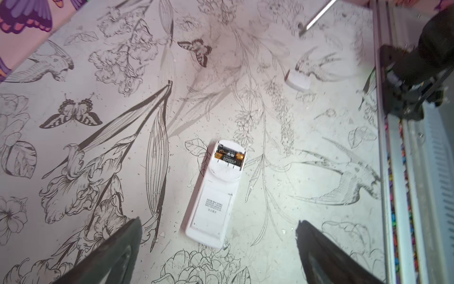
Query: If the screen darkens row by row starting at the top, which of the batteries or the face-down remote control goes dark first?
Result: The batteries
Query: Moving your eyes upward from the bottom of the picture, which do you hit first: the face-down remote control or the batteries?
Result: The face-down remote control
